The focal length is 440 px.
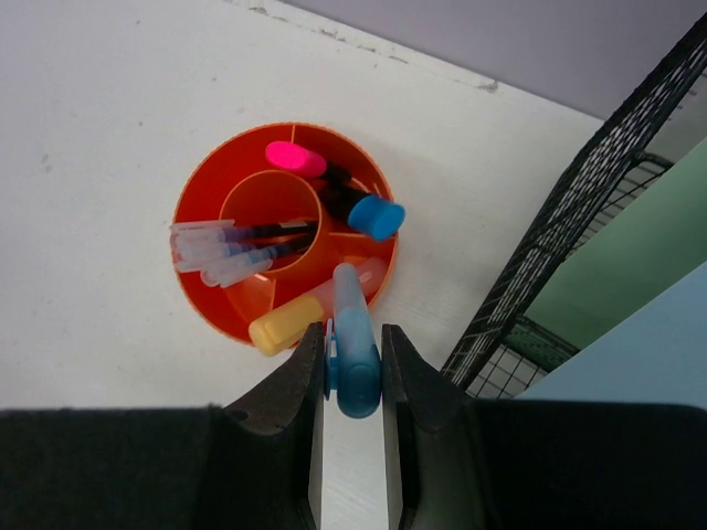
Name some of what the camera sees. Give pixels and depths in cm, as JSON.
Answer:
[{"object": "orange holder", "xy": [206, 298], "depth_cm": 28.6}, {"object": "blue marker", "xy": [351, 308], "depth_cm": 15.4}]

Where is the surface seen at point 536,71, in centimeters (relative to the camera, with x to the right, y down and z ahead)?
(14.6, -16.2, 35.5)

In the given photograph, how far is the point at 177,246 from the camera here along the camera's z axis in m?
0.217

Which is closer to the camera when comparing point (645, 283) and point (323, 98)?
point (645, 283)

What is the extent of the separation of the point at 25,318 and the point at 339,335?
383 mm

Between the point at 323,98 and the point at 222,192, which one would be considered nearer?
the point at 222,192

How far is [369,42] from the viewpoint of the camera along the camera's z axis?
0.395 meters

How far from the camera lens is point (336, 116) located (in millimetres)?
387

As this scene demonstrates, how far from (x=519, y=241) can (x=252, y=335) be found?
226 millimetres

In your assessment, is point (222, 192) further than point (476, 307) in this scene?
No

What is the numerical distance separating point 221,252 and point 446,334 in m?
0.196

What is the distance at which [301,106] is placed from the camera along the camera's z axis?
1.286ft

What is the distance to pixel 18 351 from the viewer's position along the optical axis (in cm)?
38.1

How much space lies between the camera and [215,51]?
0.410 m

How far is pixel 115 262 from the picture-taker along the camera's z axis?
38.5cm

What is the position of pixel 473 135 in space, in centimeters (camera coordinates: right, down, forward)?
(9.8, -11.4, 37.1)

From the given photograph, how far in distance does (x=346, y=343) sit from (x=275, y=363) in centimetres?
24.1

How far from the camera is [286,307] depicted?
256 millimetres
